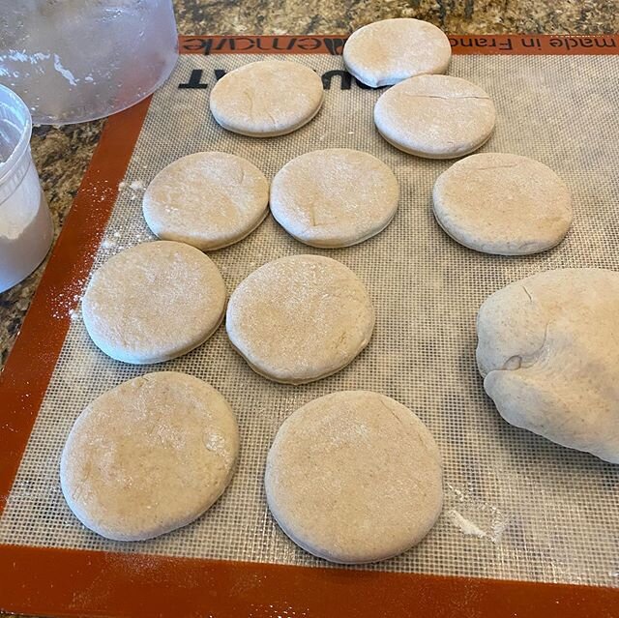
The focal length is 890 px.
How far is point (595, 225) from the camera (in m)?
0.48
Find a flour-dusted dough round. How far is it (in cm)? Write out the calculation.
Pixel: (149, 456)
Opposite edges: (73, 511), (224, 400)
Span in pixels = √((224 - 73)² + (511 - 400)²) = 187 px
True span ≈ 8.3 cm
Distance = focal length × true span / span in pixels = 890 × 8.3 / 187 = 39.5 cm
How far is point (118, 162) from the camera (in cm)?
52.4
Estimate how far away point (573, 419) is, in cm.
38.8
